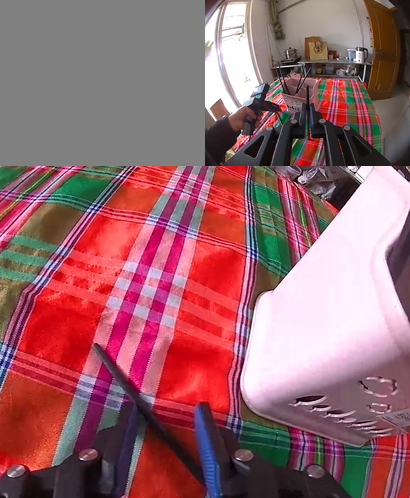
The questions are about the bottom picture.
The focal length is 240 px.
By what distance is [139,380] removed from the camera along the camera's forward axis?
12.5 cm

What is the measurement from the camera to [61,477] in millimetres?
55

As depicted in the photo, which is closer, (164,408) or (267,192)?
(164,408)

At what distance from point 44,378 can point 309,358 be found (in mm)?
132

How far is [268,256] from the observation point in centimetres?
20.8

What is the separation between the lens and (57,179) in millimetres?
173

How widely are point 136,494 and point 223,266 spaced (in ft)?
0.537

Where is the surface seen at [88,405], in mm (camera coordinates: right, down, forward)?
(-59, 38, 110)

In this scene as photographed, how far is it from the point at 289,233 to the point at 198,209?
4.25 inches

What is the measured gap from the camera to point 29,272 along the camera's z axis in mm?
126

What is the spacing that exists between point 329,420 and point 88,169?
1.022 feet

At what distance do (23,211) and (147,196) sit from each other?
0.374 feet

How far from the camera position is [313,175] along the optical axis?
3.254 feet

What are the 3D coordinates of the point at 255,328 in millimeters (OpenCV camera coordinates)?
(35, -3, 168)

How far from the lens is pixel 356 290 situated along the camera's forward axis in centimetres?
8.1

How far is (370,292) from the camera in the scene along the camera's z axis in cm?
7.2

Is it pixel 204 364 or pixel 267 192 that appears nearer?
pixel 204 364

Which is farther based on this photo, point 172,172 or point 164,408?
point 172,172

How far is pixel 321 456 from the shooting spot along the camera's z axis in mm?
147

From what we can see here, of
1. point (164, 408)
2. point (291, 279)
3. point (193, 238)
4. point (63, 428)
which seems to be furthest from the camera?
point (193, 238)

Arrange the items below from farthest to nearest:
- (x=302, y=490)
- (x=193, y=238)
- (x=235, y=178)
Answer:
(x=235, y=178)
(x=193, y=238)
(x=302, y=490)

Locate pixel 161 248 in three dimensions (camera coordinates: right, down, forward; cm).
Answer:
(-3.1, -6.2, 16.9)

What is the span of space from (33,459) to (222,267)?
178 millimetres
